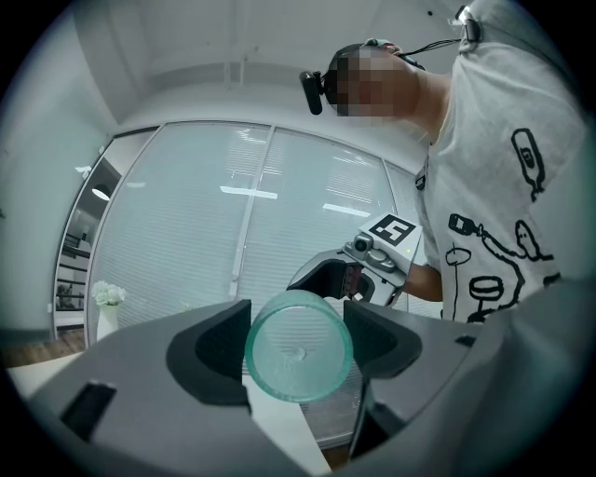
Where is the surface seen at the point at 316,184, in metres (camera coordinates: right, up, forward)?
(0.113, 0.338, 0.869)

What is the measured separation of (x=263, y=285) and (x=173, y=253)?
488 mm

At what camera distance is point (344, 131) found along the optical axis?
116.4 cm

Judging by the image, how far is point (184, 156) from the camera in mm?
733

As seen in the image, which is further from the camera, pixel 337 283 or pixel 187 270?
pixel 187 270

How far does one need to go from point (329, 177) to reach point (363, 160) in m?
0.468

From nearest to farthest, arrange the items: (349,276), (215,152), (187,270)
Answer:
(349,276)
(187,270)
(215,152)

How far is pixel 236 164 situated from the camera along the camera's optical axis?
0.793 meters

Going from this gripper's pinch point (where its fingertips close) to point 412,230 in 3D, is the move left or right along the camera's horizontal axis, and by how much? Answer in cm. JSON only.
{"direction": "right", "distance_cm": 15.3}

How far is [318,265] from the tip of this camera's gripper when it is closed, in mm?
84

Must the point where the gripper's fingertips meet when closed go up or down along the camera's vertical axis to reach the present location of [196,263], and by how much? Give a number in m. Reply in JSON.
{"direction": "down", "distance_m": 0.073}

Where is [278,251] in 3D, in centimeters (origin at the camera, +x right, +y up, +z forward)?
(-9.9, -7.0, 69.3)

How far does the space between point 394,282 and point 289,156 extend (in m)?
0.989

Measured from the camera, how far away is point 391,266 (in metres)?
0.158

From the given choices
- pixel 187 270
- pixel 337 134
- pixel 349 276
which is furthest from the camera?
pixel 337 134

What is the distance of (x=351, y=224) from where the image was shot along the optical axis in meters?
0.834

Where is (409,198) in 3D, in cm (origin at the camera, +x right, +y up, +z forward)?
(102.3, 35.4, 107.5)

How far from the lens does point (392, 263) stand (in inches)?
6.38

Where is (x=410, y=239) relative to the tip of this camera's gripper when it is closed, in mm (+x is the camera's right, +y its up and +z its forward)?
(141, 50, 48)

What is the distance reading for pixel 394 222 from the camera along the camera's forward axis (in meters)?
0.193

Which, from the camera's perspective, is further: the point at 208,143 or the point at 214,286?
the point at 208,143

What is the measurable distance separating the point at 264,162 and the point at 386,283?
939 mm

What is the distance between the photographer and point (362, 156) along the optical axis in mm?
1090

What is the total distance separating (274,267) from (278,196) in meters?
0.406

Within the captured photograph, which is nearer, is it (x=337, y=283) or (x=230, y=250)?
(x=337, y=283)

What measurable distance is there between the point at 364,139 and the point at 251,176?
125.1 centimetres

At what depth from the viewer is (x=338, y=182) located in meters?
0.921
